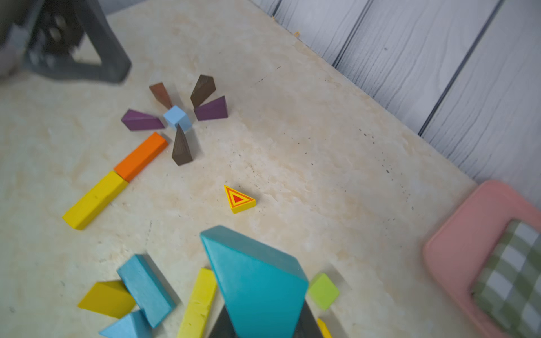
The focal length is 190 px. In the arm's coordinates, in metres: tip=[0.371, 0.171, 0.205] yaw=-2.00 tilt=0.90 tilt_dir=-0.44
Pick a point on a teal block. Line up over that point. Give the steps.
Teal block: at (263, 265)
Where the gripper would land: (264, 278)
Offset right in the picture ≈ -0.003 m
Offset up in the picture ≈ 0.009 m
Picture right, in the arm's axes = (cos(yaw), sin(yaw)) = (cos(-2.00), sin(-2.00)) = (-0.416, -0.909)
Picture up, in the arm's axes = (-sin(yaw), cos(yaw)) = (0.909, -0.416)
Move = offset right · picture right + offset up · picture up = -0.003 · (-0.416, -0.909) + 0.009 · (0.909, -0.416) = (0.009, -0.001) m
Target = tip + move = (0.371, 0.171) + (0.009, -0.001) = (0.380, 0.170) m
Distance to move = √(0.009² + (-0.001)²) = 0.009 m
Lined up to begin with (within 0.02 m)? 0.009 < 0.02, so yes
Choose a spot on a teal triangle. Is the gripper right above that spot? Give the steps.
Teal triangle: at (132, 326)
Where the gripper would land: (264, 278)
Offset right in the picture ≈ -0.155 m
Offset up in the picture ≈ -0.049 m
Picture right, in the arm's axes = (cos(yaw), sin(yaw)) = (cos(-2.00), sin(-2.00)) = (-0.416, -0.909)
Picture up, in the arm's axes = (-sin(yaw), cos(yaw)) = (0.909, -0.416)
Move = offset right · picture right + offset up · picture up = -0.155 · (-0.416, -0.909) + (-0.049) · (0.909, -0.416) = (0.020, 0.161) m
Target = tip + move = (0.371, 0.171) + (0.020, 0.161) = (0.391, 0.332) m
Distance to move = √(0.020² + 0.161²) = 0.162 m
Lined up (within 0.02 m)? 0.162 ≥ 0.02, so no
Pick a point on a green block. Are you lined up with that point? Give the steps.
Green block: at (324, 292)
Where the gripper would land: (264, 278)
Offset right in the picture ≈ 0.074 m
Offset up in the picture ≈ -0.013 m
Picture right, in the arm's axes = (cos(yaw), sin(yaw)) = (cos(-2.00), sin(-2.00)) = (-0.416, -0.909)
Picture up, in the arm's axes = (-sin(yaw), cos(yaw)) = (0.909, -0.416)
Move = offset right · picture right + offset up · picture up = 0.074 · (-0.416, -0.909) + (-0.013) · (0.909, -0.416) = (-0.043, -0.062) m
Target = tip + move = (0.371, 0.171) + (-0.043, -0.062) = (0.328, 0.109) m
Distance to move = √((-0.043)² + (-0.062)²) = 0.075 m
Lined up (within 0.02 m)? 0.075 ≥ 0.02, so no
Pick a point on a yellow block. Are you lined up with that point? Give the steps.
Yellow block: at (91, 204)
Where the gripper would land: (264, 278)
Offset right in the picture ≈ -0.266 m
Offset up in the picture ≈ 0.092 m
Picture right, in the arm's axes = (cos(yaw), sin(yaw)) = (cos(-2.00), sin(-2.00)) = (-0.416, -0.909)
Picture up, in the arm's axes = (-sin(yaw), cos(yaw)) = (0.909, -0.416)
Move = offset right · picture right + offset up · picture up = -0.266 · (-0.416, -0.909) + 0.092 · (0.909, -0.416) = (0.194, 0.204) m
Target = tip + move = (0.371, 0.171) + (0.194, 0.204) = (0.565, 0.375) m
Distance to move = √(0.194² + 0.204²) = 0.282 m
Lined up (within 0.02 m)? 0.282 ≥ 0.02, so no
